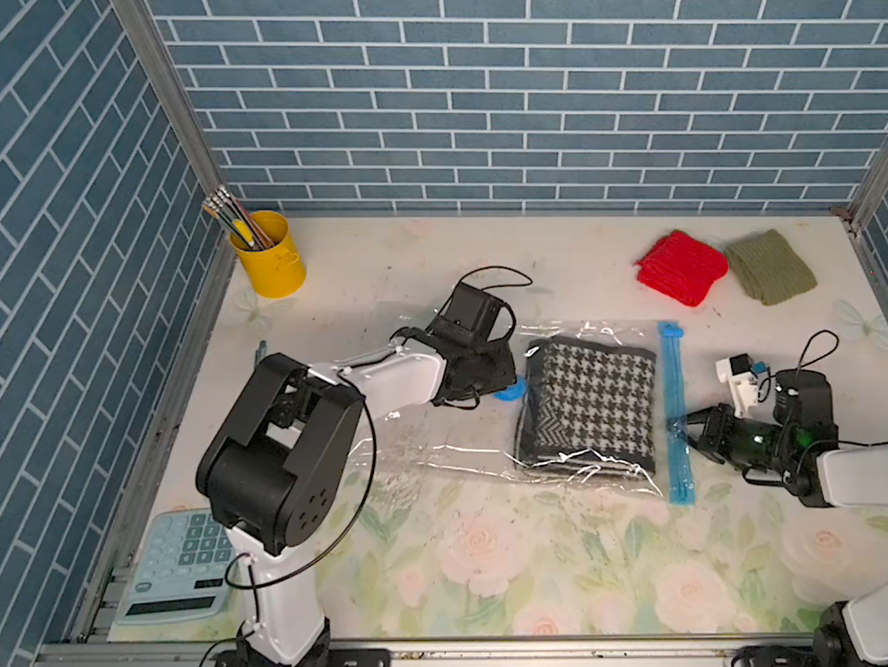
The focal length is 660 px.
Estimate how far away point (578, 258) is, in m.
1.163
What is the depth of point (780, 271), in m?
1.096
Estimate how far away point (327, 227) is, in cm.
121.8
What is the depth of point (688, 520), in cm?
87.9
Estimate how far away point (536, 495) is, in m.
0.892
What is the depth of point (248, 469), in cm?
50.8
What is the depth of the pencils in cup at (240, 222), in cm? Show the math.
Physical span ≈ 11.6 cm
Endpoints: (213, 194), (268, 249)
Apparent span = sqrt((268 - 213)^2 + (249 - 194)^2) = 78 px
Depth = focal length * physical span / apparent span = 660 * 11.6 / 78 = 98.2 cm
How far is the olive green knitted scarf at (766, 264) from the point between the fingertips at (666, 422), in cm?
34.8
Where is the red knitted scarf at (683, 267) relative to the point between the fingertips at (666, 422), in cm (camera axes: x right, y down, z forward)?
6.5, -21.9, 17.0
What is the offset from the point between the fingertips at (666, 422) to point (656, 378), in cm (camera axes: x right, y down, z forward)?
-0.5, -5.4, 4.8
